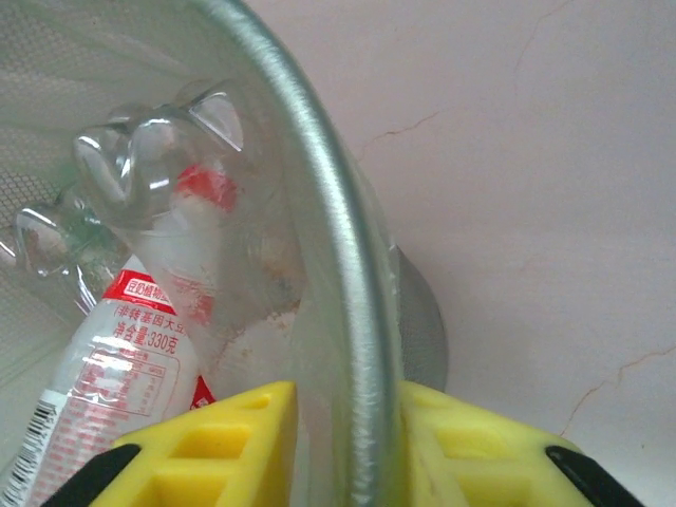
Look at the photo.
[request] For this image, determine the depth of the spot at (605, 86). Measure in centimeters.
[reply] Approx. 31.4 centimeters.
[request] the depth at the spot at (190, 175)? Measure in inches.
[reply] Approx. 4.8 inches.
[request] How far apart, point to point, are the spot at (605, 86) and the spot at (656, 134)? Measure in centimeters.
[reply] Approx. 5.2 centimeters.
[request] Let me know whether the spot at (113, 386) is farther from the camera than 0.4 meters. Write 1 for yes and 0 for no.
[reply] 0
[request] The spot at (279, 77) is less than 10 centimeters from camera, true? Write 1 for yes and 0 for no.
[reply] 1
